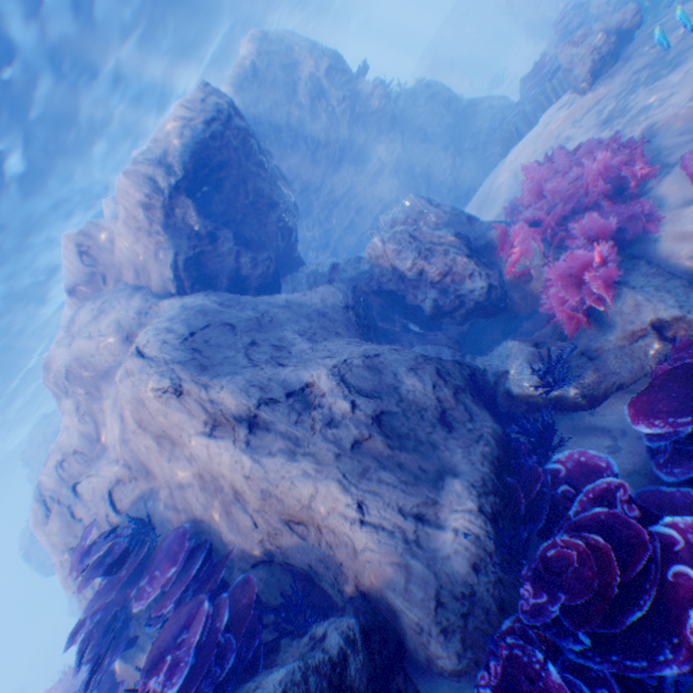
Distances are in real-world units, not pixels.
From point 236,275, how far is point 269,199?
207 cm

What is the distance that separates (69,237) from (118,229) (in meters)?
2.01

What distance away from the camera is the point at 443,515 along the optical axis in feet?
14.6

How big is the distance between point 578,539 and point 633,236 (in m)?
4.72

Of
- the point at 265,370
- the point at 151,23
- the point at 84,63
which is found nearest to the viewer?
the point at 265,370

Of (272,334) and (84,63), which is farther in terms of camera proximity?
(84,63)

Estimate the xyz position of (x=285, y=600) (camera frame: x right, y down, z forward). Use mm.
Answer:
(-685, 2837, 4968)

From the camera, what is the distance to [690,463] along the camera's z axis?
3.94m

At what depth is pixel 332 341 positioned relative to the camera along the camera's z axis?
652 cm

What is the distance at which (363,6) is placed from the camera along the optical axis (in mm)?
49410

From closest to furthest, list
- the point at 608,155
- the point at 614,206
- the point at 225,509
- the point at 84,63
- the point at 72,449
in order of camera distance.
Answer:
1. the point at 225,509
2. the point at 614,206
3. the point at 608,155
4. the point at 72,449
5. the point at 84,63

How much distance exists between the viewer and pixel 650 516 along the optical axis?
338cm

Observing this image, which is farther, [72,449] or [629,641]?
[72,449]

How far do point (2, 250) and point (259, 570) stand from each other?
16160 millimetres

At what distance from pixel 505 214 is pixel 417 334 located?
359cm

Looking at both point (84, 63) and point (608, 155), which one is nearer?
point (608, 155)

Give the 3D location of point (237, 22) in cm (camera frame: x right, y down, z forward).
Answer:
(-496, -1464, 2152)

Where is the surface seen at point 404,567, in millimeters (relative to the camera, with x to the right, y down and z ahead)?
(526, 2015, 4103)

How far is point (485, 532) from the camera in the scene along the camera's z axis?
4228 mm

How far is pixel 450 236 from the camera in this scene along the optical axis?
25.9 ft

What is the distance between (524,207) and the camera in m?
9.12

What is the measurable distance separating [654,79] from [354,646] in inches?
409

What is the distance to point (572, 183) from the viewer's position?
746 cm
